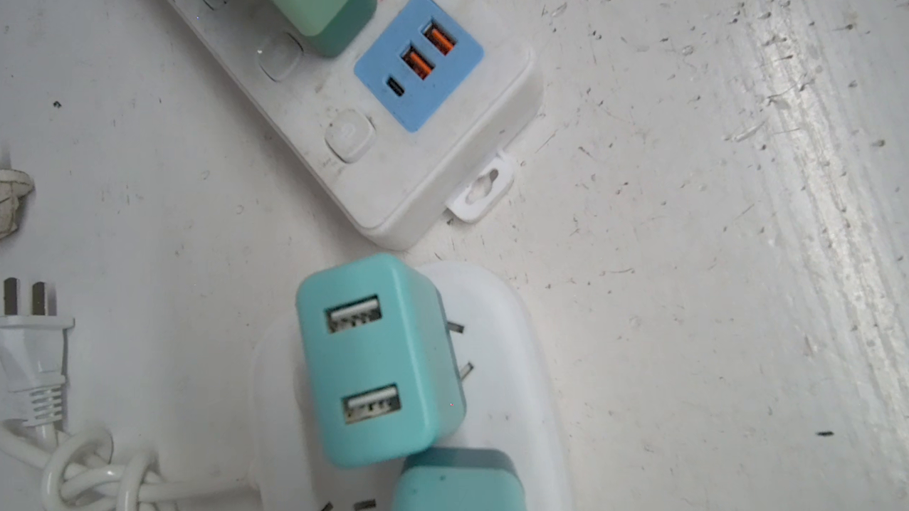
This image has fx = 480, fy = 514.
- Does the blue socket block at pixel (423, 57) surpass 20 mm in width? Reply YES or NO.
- YES
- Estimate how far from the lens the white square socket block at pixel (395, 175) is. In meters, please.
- 0.155 m
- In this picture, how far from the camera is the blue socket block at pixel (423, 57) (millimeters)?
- 158 mm
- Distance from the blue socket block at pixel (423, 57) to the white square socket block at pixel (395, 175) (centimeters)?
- 3.8 cm
